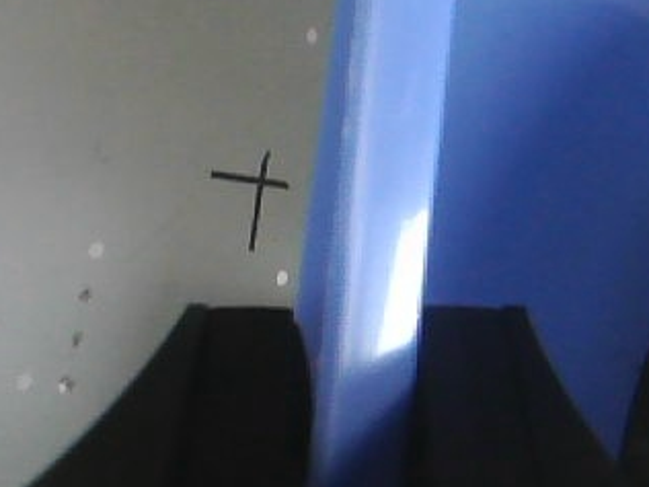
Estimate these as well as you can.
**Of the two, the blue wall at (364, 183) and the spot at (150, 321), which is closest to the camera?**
the blue wall at (364, 183)

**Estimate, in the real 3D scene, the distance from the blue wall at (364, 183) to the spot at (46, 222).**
1.141 metres

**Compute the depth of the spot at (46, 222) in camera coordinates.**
1.199 metres

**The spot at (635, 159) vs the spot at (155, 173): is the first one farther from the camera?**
no

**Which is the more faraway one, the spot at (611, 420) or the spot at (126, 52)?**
the spot at (126, 52)

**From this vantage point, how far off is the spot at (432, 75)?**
0.109 metres

